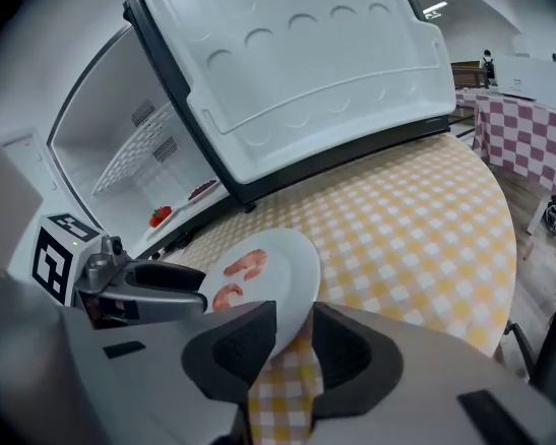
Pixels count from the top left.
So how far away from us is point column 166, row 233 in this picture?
33.2 cm
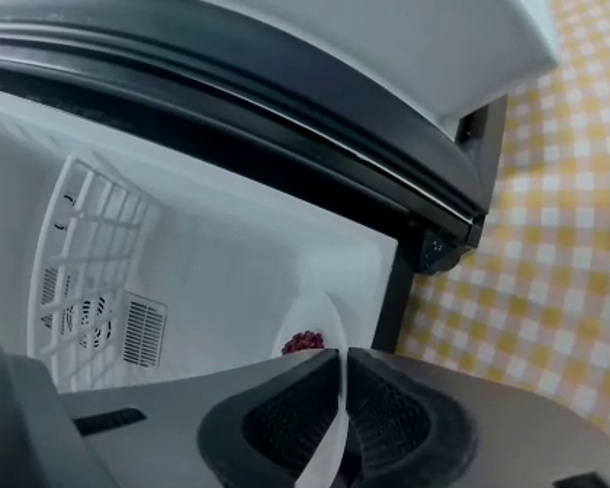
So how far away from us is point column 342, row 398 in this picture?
10.1 cm
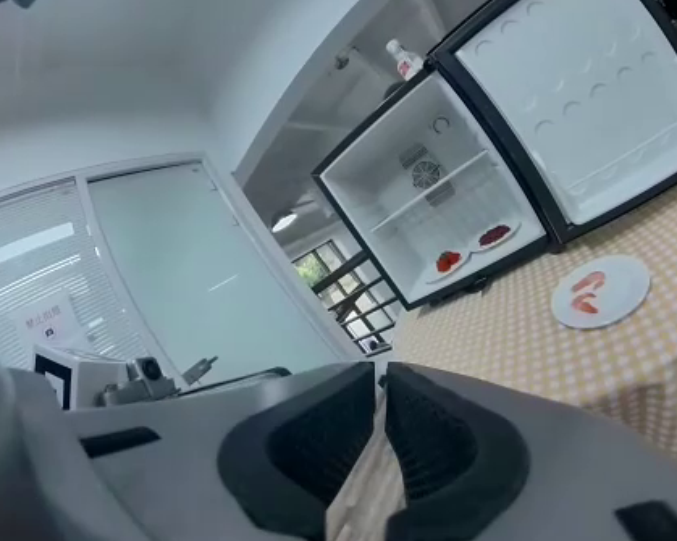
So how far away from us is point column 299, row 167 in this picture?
358.0 cm
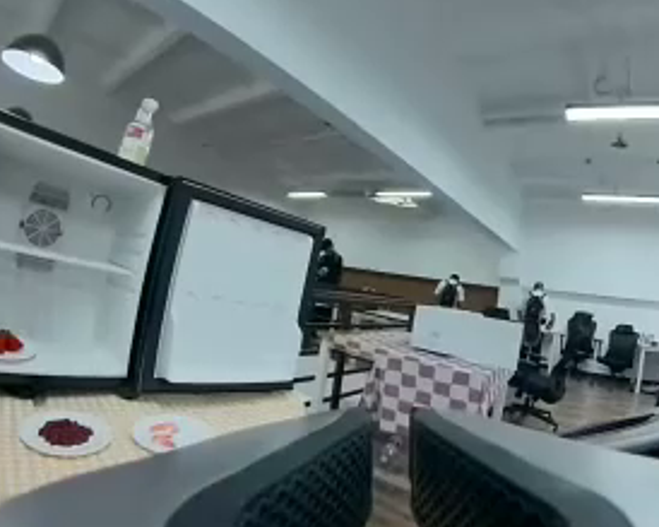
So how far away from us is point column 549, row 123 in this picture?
373.2 cm
